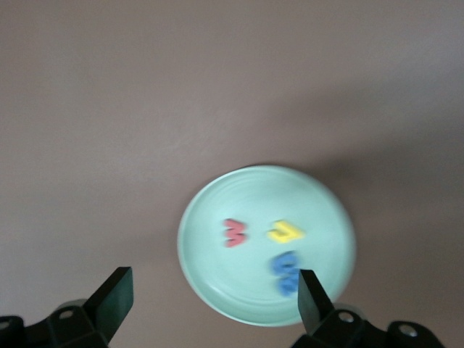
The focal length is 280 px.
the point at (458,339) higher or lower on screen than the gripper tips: Lower.
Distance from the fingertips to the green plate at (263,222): 18.9 cm.
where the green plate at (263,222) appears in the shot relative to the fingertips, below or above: Above.
